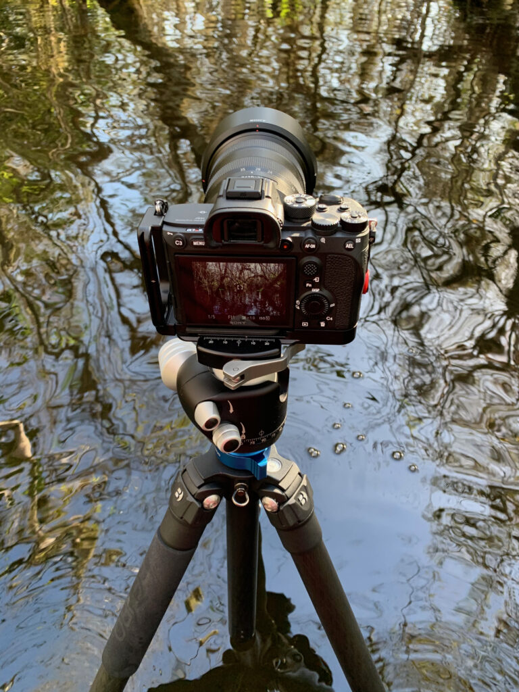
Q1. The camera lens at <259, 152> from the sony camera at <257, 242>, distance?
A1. 14.9 cm

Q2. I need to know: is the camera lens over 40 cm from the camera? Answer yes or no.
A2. yes

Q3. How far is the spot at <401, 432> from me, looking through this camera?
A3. 102.3 cm

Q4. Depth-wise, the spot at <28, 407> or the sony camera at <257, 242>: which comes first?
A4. the sony camera at <257, 242>

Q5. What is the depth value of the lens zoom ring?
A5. 68.3 cm

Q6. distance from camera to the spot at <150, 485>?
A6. 94.6 cm

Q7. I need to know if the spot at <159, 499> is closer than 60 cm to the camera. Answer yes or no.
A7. no

